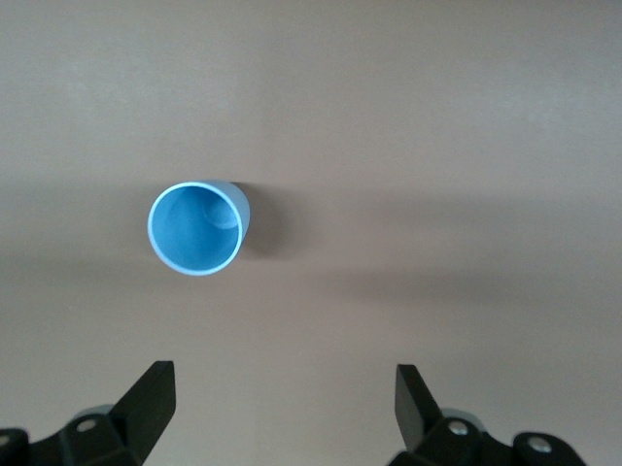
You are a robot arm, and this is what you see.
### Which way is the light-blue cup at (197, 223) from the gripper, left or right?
Left.

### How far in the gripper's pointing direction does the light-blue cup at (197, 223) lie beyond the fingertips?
23.9 centimeters.

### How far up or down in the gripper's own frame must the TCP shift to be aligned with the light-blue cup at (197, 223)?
4.4 centimeters up.

